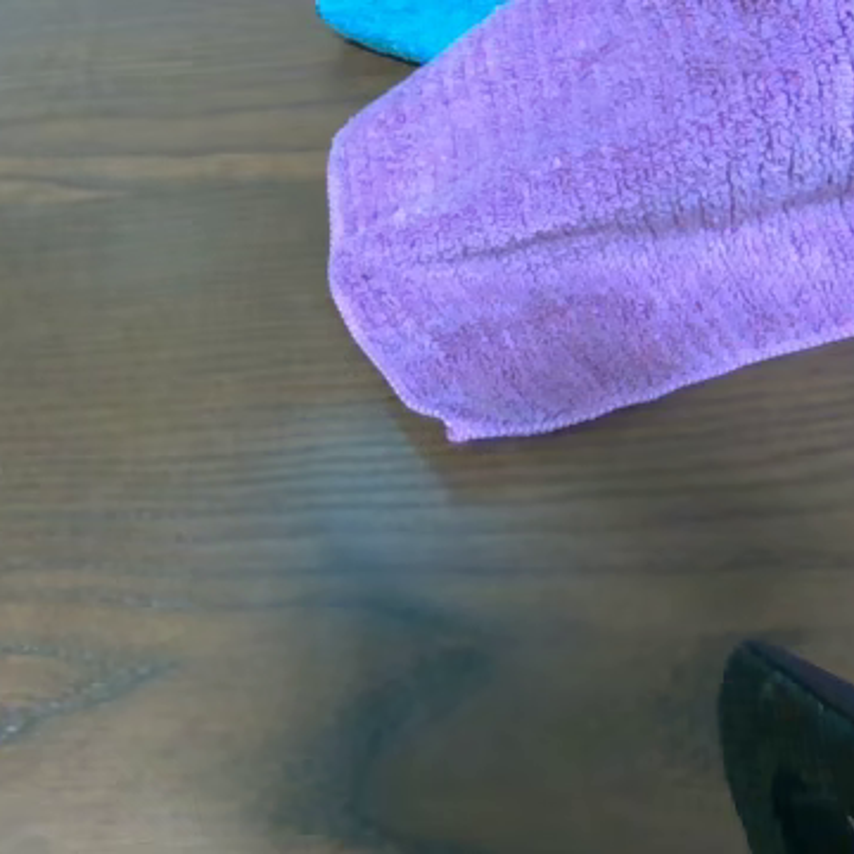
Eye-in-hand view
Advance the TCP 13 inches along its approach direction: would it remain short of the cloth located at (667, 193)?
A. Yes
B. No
B
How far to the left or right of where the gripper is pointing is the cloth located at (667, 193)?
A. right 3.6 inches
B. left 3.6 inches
A
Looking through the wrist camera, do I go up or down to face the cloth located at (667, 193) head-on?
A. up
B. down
A
